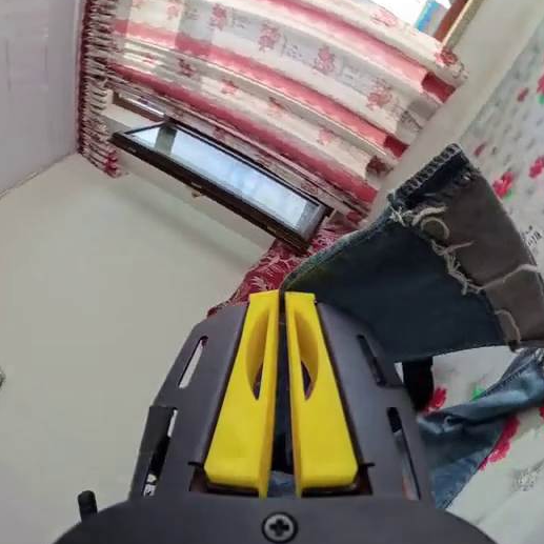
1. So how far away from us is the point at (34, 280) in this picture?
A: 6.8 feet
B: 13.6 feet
A
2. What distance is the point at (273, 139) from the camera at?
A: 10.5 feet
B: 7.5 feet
B
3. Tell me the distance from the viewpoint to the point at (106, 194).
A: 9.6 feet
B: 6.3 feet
A
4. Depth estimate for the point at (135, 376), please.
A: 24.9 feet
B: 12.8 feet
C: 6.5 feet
C
